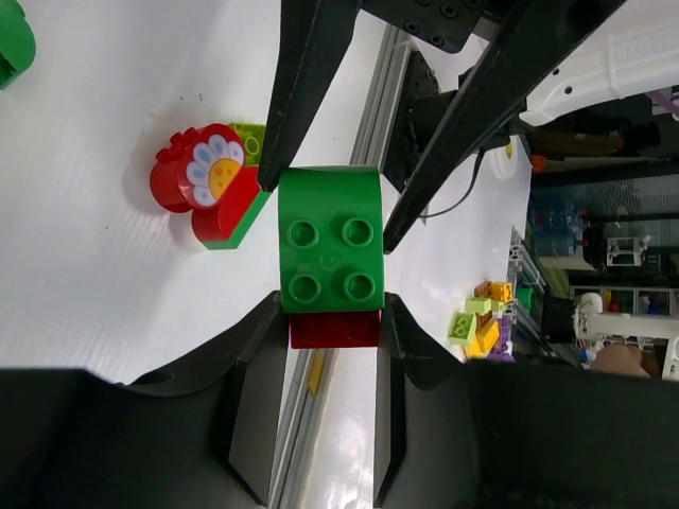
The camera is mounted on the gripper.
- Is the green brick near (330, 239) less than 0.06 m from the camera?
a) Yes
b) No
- b
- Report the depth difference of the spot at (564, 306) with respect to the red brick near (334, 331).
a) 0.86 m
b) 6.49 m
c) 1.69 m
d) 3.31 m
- a
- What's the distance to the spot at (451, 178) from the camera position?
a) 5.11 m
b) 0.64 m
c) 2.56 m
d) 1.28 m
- b
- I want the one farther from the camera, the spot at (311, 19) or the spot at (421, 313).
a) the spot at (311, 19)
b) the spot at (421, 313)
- b
